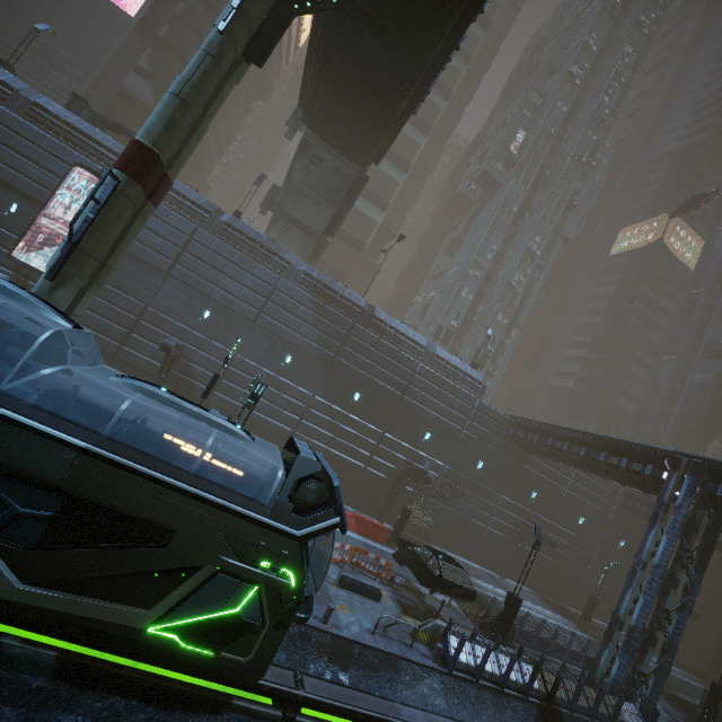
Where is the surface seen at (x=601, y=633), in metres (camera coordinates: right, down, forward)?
(19.42, 21.97, 29.11)

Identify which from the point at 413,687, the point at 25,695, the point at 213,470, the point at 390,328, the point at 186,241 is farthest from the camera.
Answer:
the point at 390,328

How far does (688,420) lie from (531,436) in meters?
41.1

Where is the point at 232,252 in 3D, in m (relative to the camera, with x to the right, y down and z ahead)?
(-8.47, -7.20, 23.88)

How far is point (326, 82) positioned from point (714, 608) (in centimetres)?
5997

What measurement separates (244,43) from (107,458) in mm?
13461

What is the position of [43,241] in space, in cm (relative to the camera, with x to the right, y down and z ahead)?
(-1856, -695, 2109)

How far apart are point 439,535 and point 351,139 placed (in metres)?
28.8

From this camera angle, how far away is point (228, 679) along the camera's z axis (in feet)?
27.2

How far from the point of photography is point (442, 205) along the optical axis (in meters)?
58.5

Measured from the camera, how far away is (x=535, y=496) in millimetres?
31234

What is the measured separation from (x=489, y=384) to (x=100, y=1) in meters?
54.6

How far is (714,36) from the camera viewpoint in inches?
2731

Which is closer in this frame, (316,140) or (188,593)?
(188,593)

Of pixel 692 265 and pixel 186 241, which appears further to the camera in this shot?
pixel 692 265

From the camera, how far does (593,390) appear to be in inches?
2072

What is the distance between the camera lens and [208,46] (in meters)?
11.1

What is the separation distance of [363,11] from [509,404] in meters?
58.4

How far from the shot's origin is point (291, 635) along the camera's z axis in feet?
34.7

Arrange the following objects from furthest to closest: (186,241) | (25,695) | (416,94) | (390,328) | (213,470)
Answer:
1. (390,328)
2. (186,241)
3. (416,94)
4. (213,470)
5. (25,695)

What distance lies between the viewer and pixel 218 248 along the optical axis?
2361cm

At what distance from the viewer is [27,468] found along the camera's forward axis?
645cm

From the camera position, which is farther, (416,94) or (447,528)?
(447,528)
